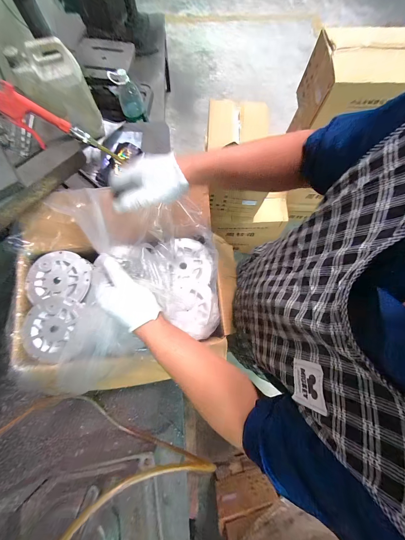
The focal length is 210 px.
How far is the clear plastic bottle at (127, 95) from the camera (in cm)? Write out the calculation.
Opposite edges: (118, 69), (140, 120)
True size ~ 23.5 cm
Apparent size = sqrt((140 - 118)**2 + (120 - 69)**2) = 56 px
Depth = focal length * true size / apparent size = 210 * 23.5 / 56 = 88.1 cm
